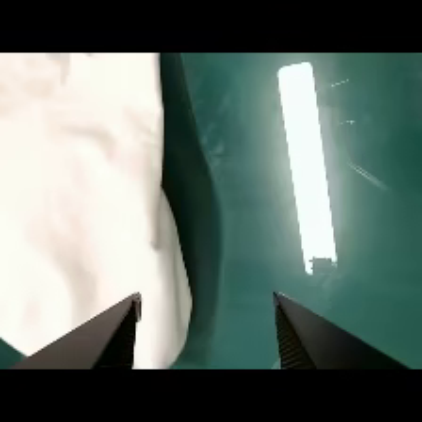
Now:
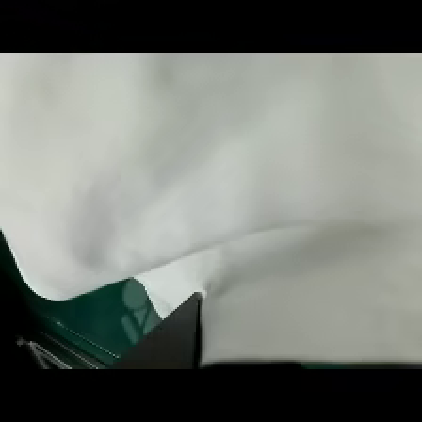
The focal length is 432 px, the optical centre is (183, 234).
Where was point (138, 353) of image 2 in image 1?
on the gripper
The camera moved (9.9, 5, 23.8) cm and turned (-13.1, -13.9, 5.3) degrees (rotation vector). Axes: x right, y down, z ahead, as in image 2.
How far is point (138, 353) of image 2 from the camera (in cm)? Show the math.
Same point in image 1: it moves with the camera, so can't triangulate
Depth by eye ≈ 13.7 cm
